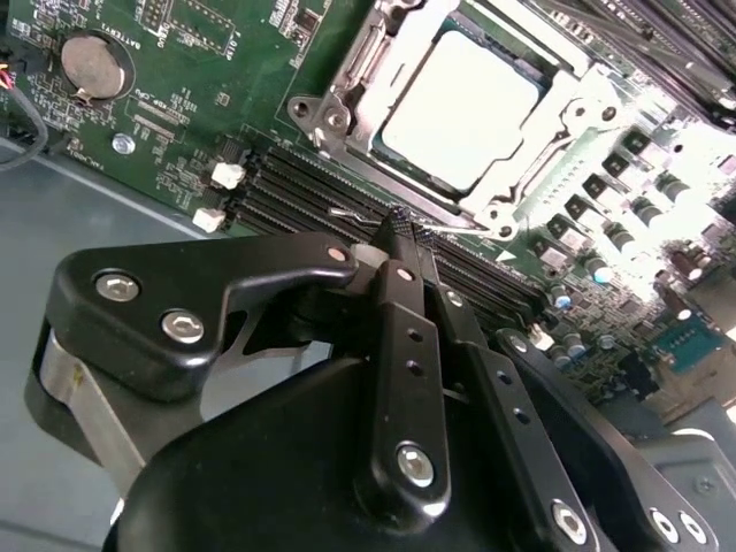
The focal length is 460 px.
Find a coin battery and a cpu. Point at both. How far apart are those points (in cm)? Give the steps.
Coin battery: at (93, 63), depth ~ 15.0 cm
Cpu: at (466, 106), depth ~ 15.3 cm
Offset across the image ~ 12.5 cm
Depth offset = 15.3 - 15.0 = 0.3 cm
Distance = sqrt(offset across the image**2 + depth offset**2) = sqrt(12.5**2 + 0.3**2) = 12.5 cm
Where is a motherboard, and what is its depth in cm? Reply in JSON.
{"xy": [208, 69], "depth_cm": 15.6}
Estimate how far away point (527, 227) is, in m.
0.187
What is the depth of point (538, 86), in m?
0.151
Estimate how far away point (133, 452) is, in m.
0.062
